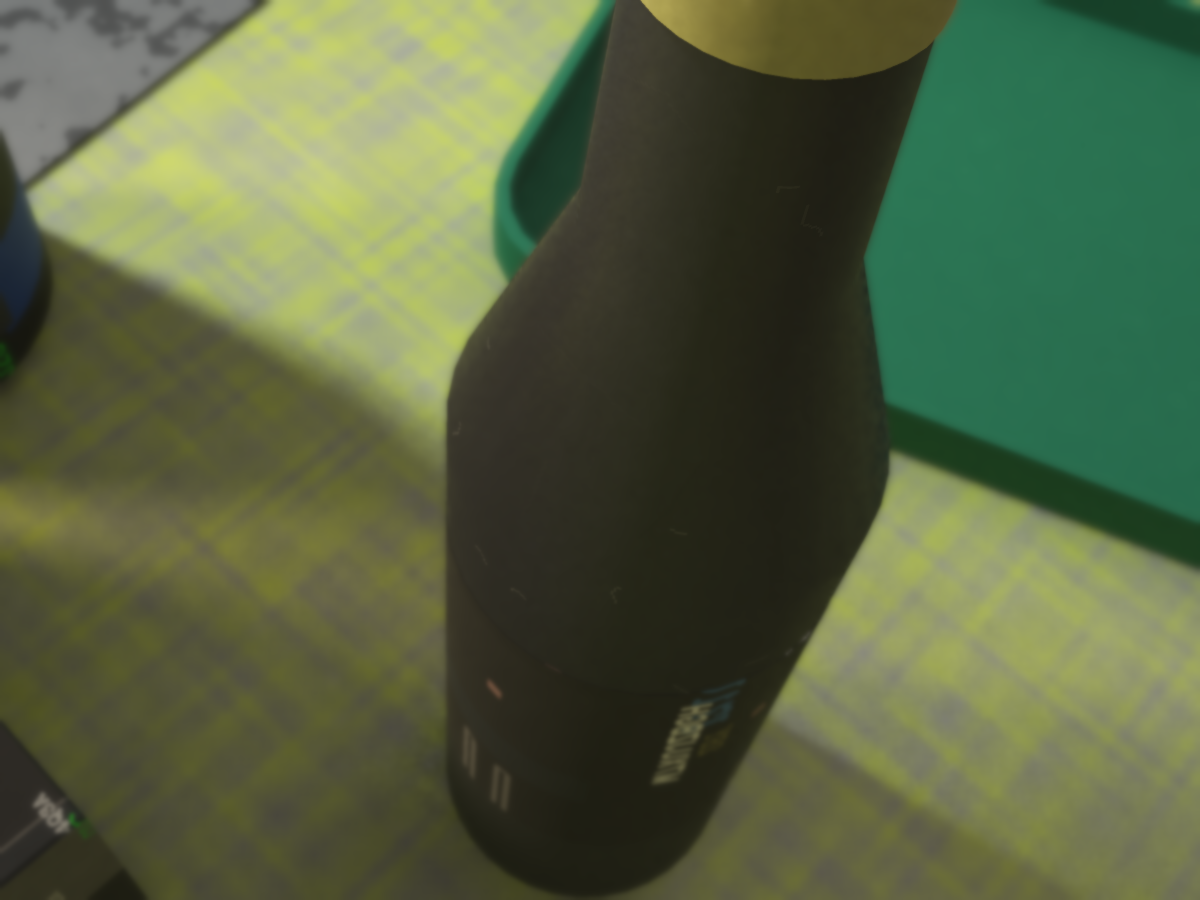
Is point (1132, 218) more than 200 millimetres from where the picture was taken? Write 1 for yes and 0 for no.
Answer: 1
Is point (1165, 438) more than 100 millimetres from where the picture was taken? Write 1 for yes and 0 for no.
Answer: 1
Is point (726, 195) more than 70 millimetres from where the picture was taken? Write 1 for yes and 0 for no.
Answer: 1
Is point (255, 555) more than 540 millimetres from where the picture was taken? Write 1 for yes and 0 for no.
Answer: 0
